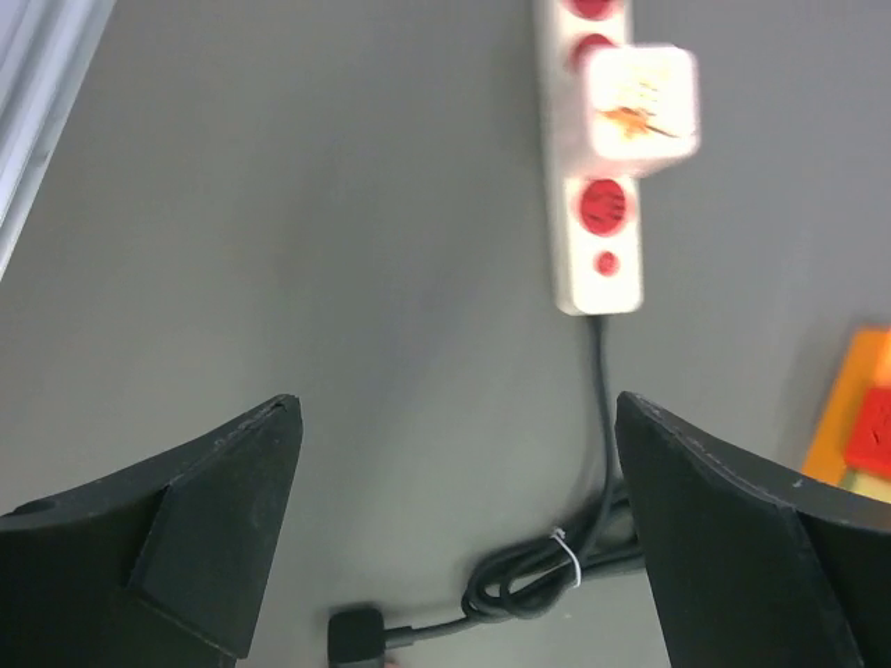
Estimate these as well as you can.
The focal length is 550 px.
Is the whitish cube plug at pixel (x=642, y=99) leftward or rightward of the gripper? right
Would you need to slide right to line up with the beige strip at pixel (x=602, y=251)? Yes.
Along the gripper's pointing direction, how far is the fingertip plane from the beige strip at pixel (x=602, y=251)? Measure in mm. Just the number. 179
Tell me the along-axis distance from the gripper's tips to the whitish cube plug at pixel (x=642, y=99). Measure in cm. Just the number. 19.2
